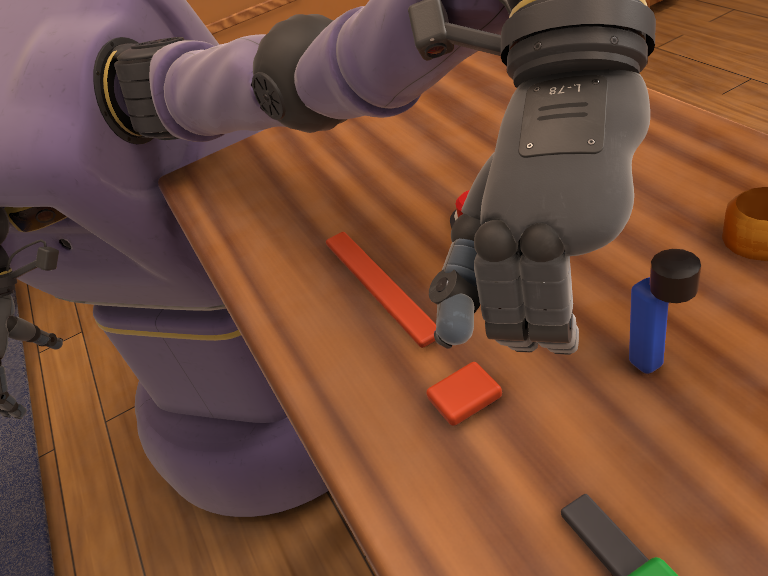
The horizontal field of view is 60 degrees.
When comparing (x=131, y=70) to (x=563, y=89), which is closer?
(x=563, y=89)

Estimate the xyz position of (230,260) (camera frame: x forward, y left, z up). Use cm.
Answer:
(67.4, 15.4, 2.8)

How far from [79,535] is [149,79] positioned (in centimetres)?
111.2

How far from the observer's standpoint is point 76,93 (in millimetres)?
742

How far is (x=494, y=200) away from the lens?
27.8 centimetres

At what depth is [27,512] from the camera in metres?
1.489

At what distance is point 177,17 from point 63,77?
19.1 cm

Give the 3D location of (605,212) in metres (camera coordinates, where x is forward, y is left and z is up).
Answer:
(0.259, -0.085, 0.029)

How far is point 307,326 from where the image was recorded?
0.577 meters

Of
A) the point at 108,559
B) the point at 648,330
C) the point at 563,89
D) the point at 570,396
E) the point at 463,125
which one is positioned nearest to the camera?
the point at 563,89

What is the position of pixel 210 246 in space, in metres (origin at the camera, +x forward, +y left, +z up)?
(0.700, 0.181, 0.043)

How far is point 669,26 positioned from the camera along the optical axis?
2.583 m

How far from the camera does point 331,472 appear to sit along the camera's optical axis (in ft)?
1.519

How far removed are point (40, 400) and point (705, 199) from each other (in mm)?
1739

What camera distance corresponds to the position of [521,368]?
1.616ft

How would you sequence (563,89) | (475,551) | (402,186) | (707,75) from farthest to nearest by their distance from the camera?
1. (707,75)
2. (402,186)
3. (475,551)
4. (563,89)

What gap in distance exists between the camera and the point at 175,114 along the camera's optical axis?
70.0 centimetres

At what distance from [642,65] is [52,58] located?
0.693m

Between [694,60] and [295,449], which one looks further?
[694,60]

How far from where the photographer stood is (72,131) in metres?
0.739

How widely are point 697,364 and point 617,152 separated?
0.830 feet

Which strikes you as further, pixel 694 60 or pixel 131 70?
pixel 694 60

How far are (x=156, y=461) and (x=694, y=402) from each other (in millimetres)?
1179
